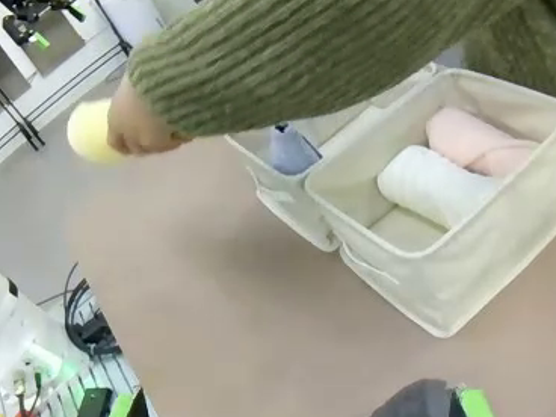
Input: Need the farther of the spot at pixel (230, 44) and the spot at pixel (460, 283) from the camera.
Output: The spot at pixel (460, 283)
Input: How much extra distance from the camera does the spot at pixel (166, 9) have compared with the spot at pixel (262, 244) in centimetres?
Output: 356.5 cm
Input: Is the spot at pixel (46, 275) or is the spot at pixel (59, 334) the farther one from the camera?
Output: The spot at pixel (46, 275)
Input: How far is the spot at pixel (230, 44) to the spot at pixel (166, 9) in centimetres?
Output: 439.8 cm
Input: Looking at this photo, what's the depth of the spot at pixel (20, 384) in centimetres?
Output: 98.7 cm
